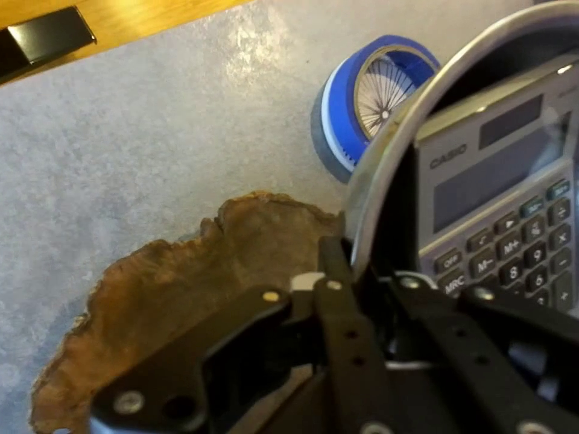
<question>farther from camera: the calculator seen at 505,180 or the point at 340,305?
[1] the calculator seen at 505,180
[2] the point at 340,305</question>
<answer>1</answer>
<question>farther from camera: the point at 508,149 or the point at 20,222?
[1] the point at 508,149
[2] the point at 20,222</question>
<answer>2</answer>
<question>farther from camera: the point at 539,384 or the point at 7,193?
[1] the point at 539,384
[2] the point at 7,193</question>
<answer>2</answer>
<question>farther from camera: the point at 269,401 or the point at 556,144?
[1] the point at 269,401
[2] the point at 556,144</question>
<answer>2</answer>
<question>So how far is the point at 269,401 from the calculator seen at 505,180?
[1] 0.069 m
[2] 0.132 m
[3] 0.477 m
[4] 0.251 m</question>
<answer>2</answer>
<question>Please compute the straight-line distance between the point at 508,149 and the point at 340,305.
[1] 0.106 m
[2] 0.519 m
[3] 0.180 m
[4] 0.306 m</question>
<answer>1</answer>
